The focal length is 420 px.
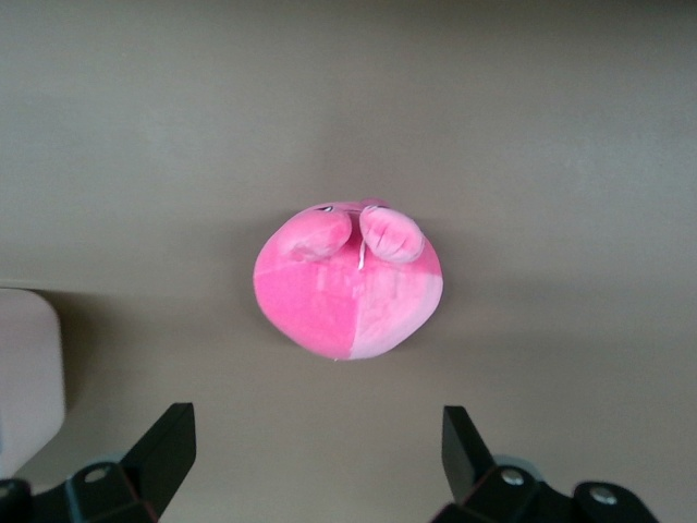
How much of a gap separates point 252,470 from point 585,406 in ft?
1.39

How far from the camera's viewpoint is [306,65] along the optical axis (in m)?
0.46

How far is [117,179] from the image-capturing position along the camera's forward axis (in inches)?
18.82

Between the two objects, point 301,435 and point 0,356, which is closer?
point 0,356

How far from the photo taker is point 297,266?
14.79 inches

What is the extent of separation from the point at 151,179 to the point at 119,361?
22.6 centimetres

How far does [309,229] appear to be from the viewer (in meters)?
0.31

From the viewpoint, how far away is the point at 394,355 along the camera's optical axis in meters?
0.51

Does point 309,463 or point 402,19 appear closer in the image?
point 402,19

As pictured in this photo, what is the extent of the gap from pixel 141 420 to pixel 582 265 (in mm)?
568

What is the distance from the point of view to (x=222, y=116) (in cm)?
46.5

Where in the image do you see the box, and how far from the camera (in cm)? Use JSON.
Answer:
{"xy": [27, 371], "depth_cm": 43.3}

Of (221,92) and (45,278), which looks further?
(45,278)

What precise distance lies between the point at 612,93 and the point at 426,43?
0.691ft

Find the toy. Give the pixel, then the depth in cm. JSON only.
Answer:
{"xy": [349, 286], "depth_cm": 36.0}

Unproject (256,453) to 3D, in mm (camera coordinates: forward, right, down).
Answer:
(530, -120, 241)

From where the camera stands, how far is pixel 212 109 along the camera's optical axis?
18.26 inches

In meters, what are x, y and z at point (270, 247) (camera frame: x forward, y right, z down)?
(0.410, -0.078, -0.015)

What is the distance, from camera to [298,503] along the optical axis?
0.54 metres
